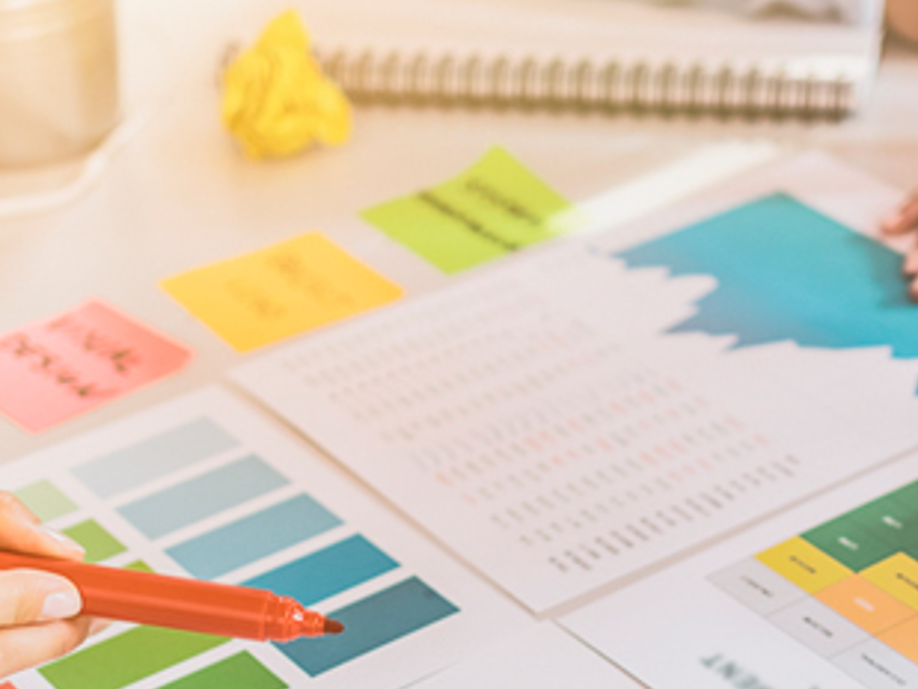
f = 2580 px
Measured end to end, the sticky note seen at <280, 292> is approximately 8.0cm.
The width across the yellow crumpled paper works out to 4.6cm.
